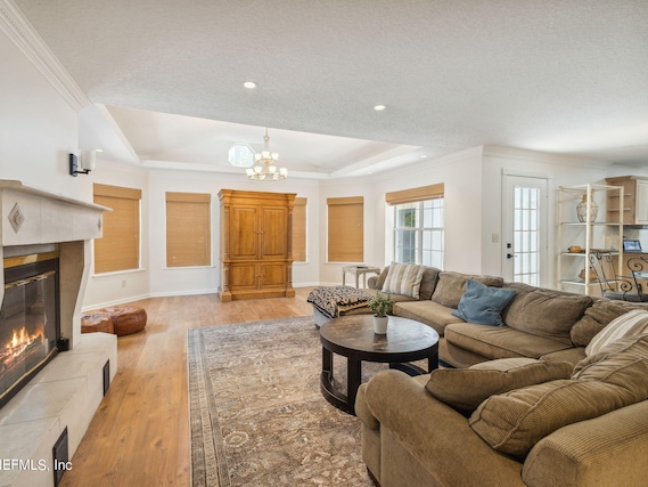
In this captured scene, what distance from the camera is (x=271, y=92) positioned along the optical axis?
8.99 ft

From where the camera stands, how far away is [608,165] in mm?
5686

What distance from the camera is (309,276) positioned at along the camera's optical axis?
737 centimetres

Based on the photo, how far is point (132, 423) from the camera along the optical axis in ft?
6.87

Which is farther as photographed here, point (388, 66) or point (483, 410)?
point (388, 66)

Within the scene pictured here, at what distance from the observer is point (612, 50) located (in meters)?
2.15

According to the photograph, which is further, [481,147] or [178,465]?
[481,147]

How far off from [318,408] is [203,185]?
5.28 metres

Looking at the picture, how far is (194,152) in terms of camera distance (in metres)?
6.11

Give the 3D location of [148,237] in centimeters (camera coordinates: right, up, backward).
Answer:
(-336, 11, -598)

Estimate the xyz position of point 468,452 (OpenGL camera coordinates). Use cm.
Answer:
(45, -65, -102)

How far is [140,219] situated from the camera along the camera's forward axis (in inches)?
230

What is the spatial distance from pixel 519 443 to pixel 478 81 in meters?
2.52

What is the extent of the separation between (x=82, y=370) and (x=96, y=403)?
26cm

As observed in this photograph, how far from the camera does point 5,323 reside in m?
1.71

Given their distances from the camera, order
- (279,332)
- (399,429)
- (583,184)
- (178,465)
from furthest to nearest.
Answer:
(583,184), (279,332), (178,465), (399,429)

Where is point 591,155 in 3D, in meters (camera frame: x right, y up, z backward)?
(4.08, 1.34, -5.09)

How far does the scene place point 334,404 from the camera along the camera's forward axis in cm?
233

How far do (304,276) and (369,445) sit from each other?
19.0ft

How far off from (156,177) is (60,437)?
531 centimetres

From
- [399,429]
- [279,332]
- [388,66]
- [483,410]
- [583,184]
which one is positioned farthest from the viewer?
[583,184]

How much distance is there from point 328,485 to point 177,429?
3.54ft

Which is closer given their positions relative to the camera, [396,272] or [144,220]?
[396,272]
